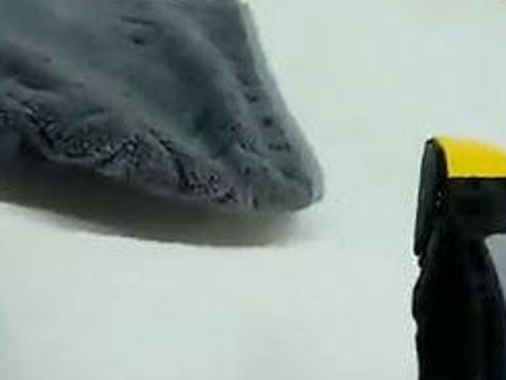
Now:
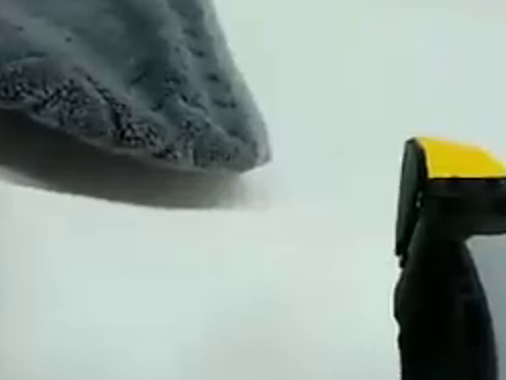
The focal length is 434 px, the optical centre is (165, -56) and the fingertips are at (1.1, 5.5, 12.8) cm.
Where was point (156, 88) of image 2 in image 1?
[215, 137]
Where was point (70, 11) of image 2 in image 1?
[122, 62]
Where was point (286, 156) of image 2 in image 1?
[335, 190]
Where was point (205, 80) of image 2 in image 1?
[259, 125]
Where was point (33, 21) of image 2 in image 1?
[90, 75]
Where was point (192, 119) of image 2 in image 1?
[250, 165]
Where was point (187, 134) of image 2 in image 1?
[246, 179]
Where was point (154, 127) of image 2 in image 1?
[215, 174]
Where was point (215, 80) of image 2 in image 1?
[268, 124]
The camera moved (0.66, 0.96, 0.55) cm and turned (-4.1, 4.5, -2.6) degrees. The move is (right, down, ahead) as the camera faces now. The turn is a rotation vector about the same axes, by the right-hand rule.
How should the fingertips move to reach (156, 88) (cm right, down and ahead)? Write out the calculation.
Same point in image 1: (215, 137)
Lens distortion: too large to triangulate
Depth ~ 15.6 cm
Right of the camera ~ -0.3 cm
Down from the camera ~ 5.4 cm
Offset = (right, down, depth) - fingertips = (-0.3, 5.4, 15.6) - (1.1, 5.5, 12.8) = (-1.4, -0.1, 2.8) cm
Between the fingers? no
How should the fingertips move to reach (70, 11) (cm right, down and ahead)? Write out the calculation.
Same point in image 1: (122, 62)
Lens distortion: too large to triangulate
Depth ~ 19.6 cm
Right of the camera = (x - centre x) * depth / focal length = (70 - 165) * 19.6 / 434 = -4.3 cm
Down from the camera = (y - centre y) * depth / focal length = (11 - (-56)) * 19.6 / 434 = 3.0 cm
Offset = (right, down, depth) - fingertips = (-4.3, 3.0, 19.6) - (1.1, 5.5, 12.8) = (-5.4, -2.5, 6.8) cm
Between the fingers? no
